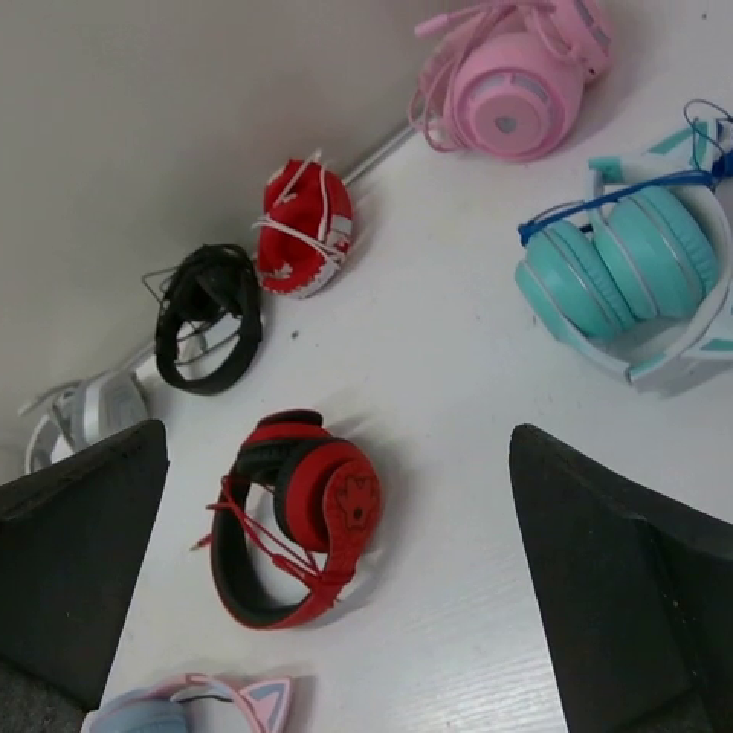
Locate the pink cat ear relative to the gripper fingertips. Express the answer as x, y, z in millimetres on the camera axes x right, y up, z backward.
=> (-64, -242, -316)
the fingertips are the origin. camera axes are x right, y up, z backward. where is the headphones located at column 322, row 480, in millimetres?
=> (-21, -69, -297)
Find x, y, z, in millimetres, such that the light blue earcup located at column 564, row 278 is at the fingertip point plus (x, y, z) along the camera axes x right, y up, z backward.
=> (136, 72, -230)
